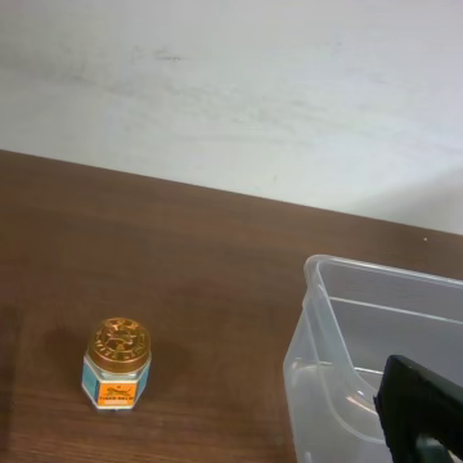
* **the small gold-lidded jar seen at (x=118, y=353) aperture needed:** 4.1cm
* **real length of the small gold-lidded jar seen at (x=118, y=353):** 5.9cm
* **the small gold-lidded jar seen at (x=118, y=353) depth:** 25.5cm
